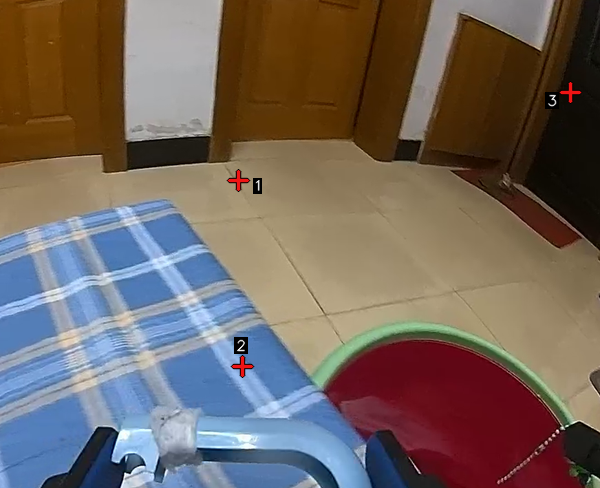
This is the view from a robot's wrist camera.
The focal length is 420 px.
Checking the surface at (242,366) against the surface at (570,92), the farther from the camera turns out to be the surface at (570,92).
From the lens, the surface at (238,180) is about 1.70 m away.
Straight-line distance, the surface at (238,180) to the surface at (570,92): 2.12 m.
